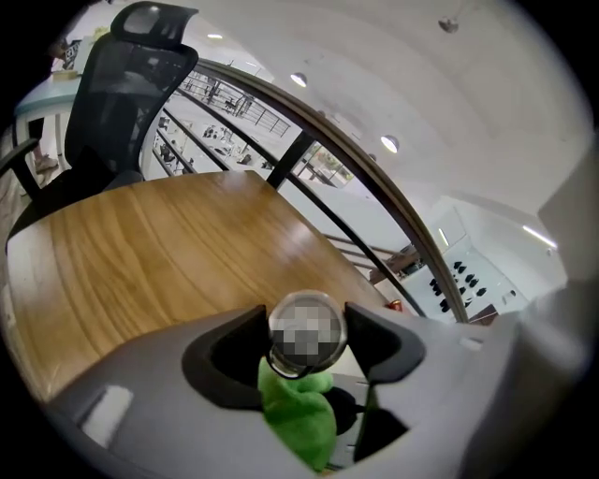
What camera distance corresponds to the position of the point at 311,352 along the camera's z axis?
0.219ft

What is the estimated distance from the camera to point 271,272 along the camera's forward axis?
0.242 metres

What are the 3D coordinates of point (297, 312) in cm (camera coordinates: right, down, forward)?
(-0.3, 4.5, 7.8)

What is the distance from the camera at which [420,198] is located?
2.744 m

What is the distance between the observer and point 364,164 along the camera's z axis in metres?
0.403

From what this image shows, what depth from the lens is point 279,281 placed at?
24.0 centimetres

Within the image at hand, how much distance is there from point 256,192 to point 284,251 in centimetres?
19.8

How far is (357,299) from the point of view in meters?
0.363

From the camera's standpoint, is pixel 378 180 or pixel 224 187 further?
pixel 378 180

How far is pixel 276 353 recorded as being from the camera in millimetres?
67

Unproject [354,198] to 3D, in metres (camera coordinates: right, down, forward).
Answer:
(0.730, -0.556, 1.882)

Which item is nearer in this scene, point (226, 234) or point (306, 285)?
point (226, 234)

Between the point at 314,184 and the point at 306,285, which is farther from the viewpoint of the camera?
the point at 314,184

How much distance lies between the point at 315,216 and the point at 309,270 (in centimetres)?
180.4

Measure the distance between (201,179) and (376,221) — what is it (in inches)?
83.64

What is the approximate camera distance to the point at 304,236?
395mm

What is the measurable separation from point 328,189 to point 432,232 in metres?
2.716

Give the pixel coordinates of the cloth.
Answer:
[301, 411]

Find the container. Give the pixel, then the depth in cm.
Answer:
(307, 328), 7.3 cm
